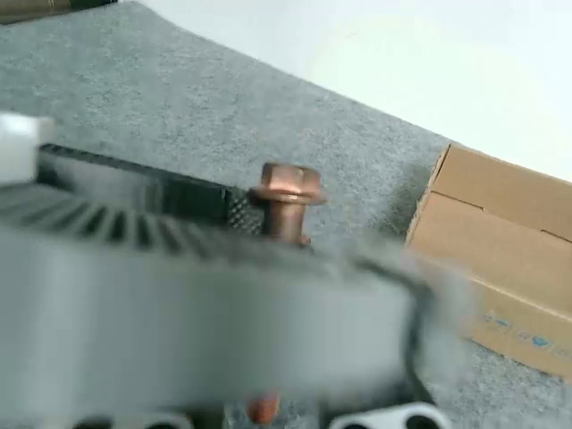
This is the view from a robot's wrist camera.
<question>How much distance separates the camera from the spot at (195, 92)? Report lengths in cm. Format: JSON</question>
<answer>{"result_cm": 46.4}</answer>
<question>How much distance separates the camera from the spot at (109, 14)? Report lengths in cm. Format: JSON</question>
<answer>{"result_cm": 61.1}</answer>
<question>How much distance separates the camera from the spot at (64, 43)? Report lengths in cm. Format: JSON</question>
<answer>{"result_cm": 51.4}</answer>
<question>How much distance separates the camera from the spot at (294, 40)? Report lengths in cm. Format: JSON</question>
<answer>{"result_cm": 51.0}</answer>
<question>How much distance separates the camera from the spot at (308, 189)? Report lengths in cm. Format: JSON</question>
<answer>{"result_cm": 10.2}</answer>
